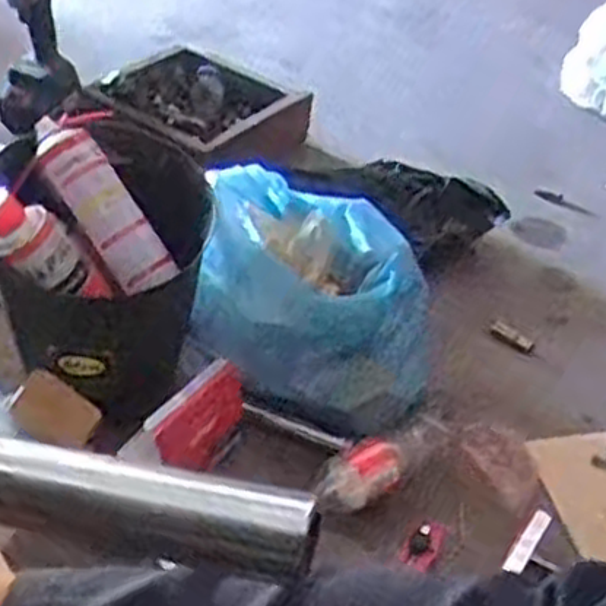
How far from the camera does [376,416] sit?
103.3 cm

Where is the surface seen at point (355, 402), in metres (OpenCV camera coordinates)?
(0.055, 0.106, 1.025)

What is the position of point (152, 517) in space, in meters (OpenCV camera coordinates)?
(-0.042, 0.059, 0.264)

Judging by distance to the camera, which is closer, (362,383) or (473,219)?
(362,383)

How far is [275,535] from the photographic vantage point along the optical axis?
257 millimetres

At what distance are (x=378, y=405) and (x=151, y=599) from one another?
2.376 feet

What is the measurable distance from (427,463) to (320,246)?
0.861 feet

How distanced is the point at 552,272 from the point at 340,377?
0.42 m

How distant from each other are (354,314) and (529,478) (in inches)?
9.96

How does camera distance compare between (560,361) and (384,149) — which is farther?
(384,149)

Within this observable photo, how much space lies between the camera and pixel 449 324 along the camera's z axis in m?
1.19

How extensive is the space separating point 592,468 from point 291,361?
34.2 centimetres

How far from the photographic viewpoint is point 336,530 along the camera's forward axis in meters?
0.97

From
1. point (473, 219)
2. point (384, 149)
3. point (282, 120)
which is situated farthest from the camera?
point (384, 149)

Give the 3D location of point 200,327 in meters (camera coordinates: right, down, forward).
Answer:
(-0.109, 0.027, 1.030)

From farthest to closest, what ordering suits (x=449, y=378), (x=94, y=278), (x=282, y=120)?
(x=282, y=120) → (x=449, y=378) → (x=94, y=278)

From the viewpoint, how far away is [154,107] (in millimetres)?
1462

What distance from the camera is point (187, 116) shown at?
1487mm

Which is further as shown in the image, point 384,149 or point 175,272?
point 384,149

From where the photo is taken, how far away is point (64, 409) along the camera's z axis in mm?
950

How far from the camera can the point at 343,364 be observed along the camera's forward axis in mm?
1002

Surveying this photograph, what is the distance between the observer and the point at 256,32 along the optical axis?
199.3cm

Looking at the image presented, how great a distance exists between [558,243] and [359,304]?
0.54 metres
